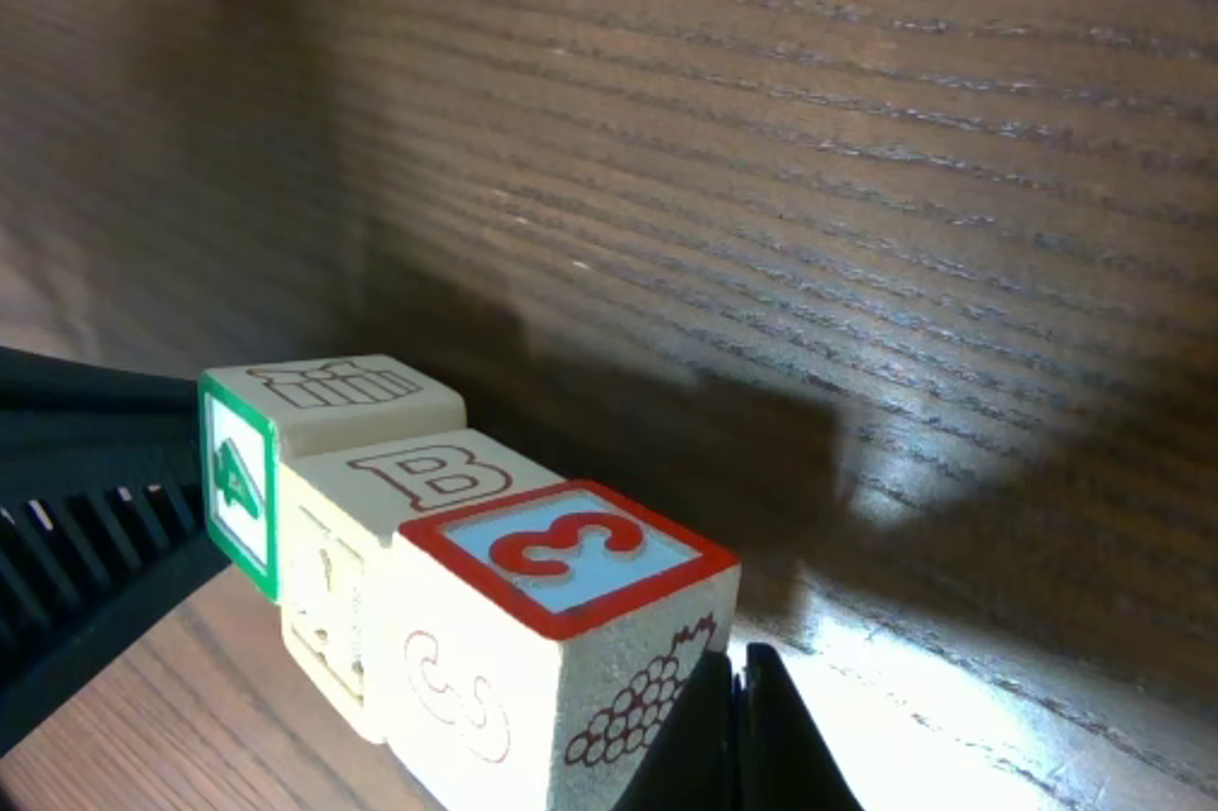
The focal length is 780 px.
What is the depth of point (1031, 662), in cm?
10.0
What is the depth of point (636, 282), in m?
0.120
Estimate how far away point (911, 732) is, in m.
0.109
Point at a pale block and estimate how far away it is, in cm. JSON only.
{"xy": [306, 407], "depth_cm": 11.8}
